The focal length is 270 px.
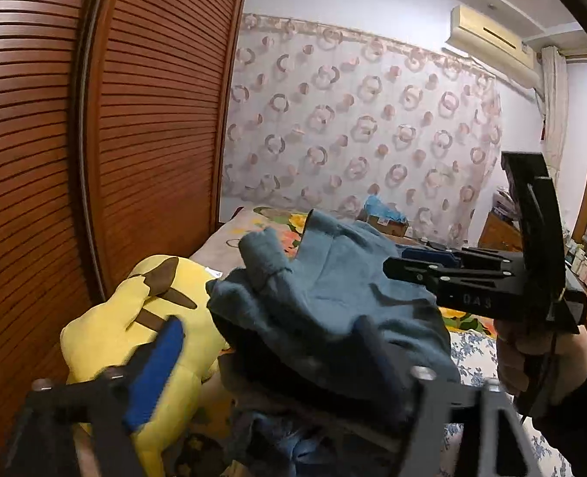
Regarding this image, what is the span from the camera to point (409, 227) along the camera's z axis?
200.2 cm

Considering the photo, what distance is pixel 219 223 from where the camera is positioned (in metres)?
1.281

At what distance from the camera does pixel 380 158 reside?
1873 millimetres

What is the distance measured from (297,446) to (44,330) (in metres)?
0.576

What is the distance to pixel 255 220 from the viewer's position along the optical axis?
1.188 metres

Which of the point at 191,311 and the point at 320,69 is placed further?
the point at 320,69

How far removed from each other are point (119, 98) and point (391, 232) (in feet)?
5.704

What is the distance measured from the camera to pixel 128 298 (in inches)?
13.56

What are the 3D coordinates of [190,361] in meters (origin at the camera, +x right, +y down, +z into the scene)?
(-0.146, 0.177, 0.336)

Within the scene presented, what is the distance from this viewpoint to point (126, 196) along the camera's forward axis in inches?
22.00

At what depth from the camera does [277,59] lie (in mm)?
1698

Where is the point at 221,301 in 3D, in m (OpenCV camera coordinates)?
(-0.037, 0.032, 0.132)

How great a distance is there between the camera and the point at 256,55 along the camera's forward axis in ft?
5.578

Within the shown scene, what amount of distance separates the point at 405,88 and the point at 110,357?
2.148 m

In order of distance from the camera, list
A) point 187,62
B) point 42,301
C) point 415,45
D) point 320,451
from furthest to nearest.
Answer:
point 415,45, point 187,62, point 42,301, point 320,451

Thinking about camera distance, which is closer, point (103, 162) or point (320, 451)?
point (320, 451)

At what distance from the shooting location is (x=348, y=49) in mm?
1584

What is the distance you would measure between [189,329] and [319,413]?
1.018ft

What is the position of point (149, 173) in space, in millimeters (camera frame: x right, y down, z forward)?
(-384, -183, 638)

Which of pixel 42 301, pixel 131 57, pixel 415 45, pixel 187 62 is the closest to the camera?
pixel 42 301

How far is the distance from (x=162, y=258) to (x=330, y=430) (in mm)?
426

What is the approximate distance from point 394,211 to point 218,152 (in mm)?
1403
